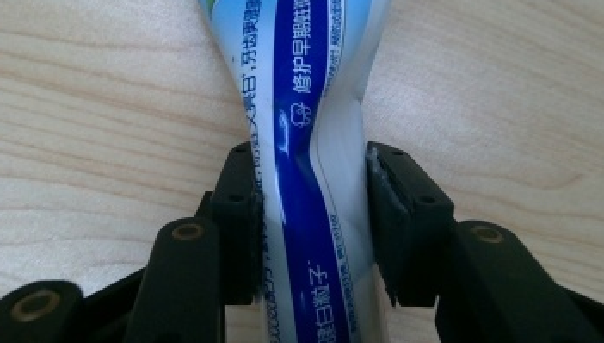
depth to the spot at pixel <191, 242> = 6.6cm
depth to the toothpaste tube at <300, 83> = 7.7cm
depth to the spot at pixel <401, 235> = 7.4cm
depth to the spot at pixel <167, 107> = 10.8cm
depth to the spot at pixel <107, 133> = 10.6cm
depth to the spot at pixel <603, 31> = 12.5cm
